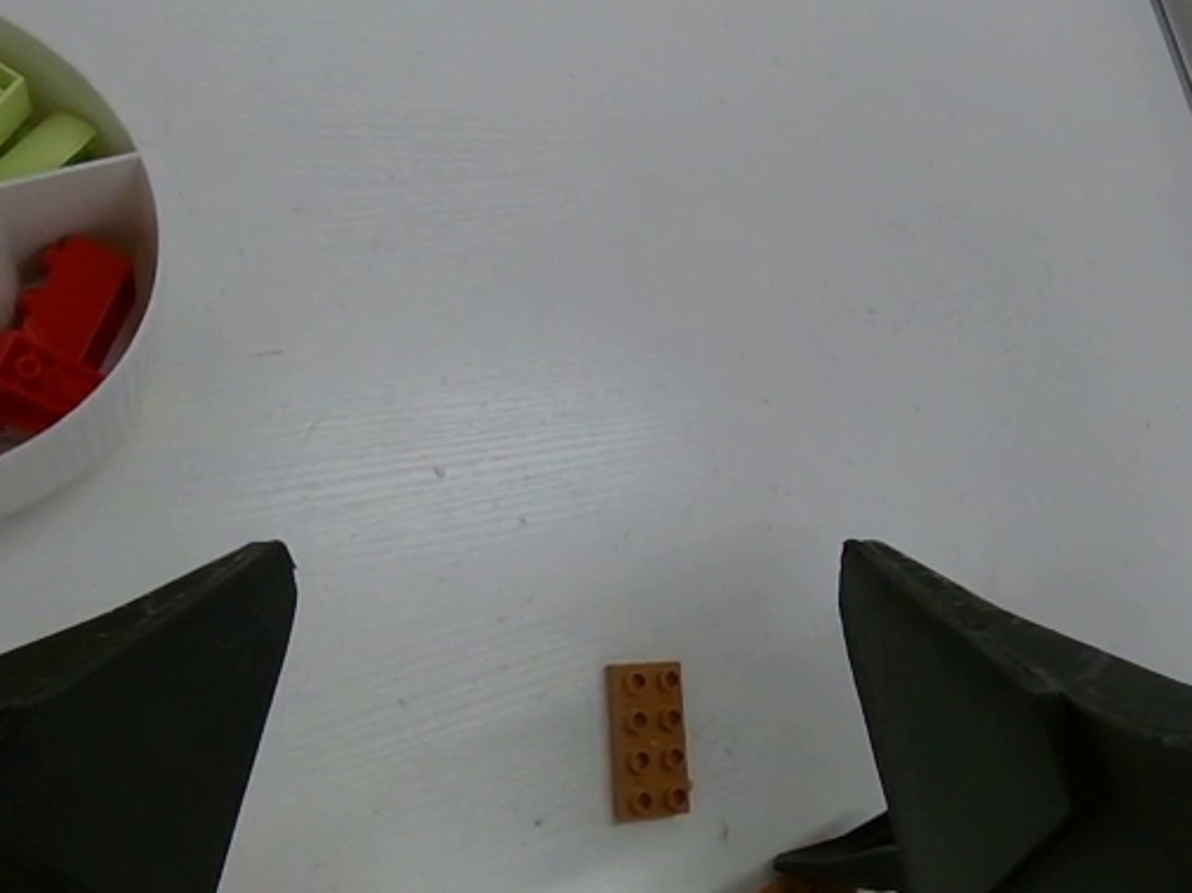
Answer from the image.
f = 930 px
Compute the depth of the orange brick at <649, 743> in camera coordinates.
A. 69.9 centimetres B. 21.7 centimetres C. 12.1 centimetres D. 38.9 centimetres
D. 38.9 centimetres

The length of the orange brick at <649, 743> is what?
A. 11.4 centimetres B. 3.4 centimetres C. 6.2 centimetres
C. 6.2 centimetres

